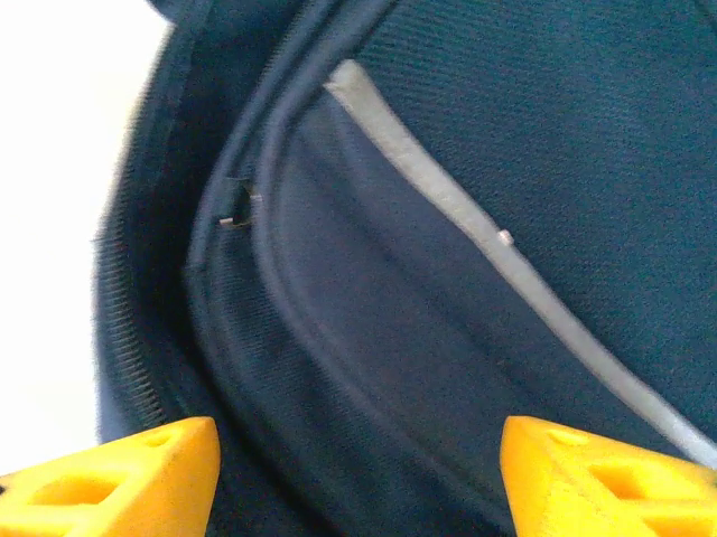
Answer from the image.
If I want the fingers aimed exactly at the bag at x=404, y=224, how do I shift them without going forward, in centimetres? Return JSON. Positive means right and down.
Answer:
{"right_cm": 1.2, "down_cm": -3.3}
